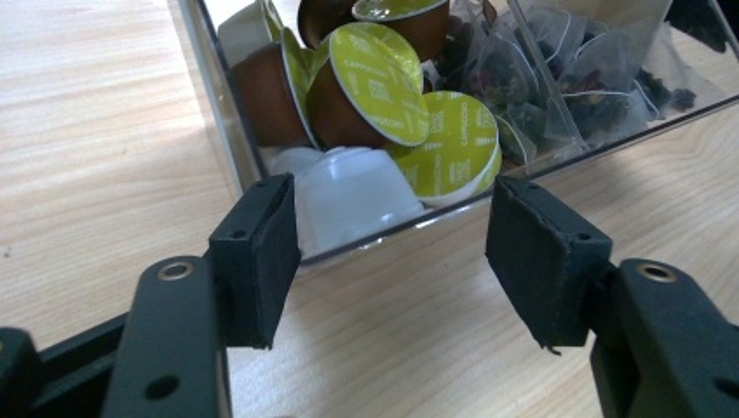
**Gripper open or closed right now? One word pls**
Open

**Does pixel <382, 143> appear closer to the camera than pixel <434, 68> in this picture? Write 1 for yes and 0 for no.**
1

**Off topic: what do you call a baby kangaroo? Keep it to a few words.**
A joey

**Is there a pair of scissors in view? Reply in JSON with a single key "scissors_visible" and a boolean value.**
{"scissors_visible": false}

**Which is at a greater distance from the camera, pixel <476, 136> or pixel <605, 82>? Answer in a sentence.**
Measured from the camera, the farther of pixel <476, 136> and pixel <605, 82> is pixel <605, 82>.

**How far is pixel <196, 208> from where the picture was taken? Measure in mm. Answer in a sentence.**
Pixel <196, 208> sits 213 mm from the camera.

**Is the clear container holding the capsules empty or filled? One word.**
Filled

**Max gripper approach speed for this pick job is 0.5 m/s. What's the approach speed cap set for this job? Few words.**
0.5 m/s

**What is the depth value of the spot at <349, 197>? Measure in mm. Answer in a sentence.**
The distance between the lens and the spot at <349, 197> is 123 mm.

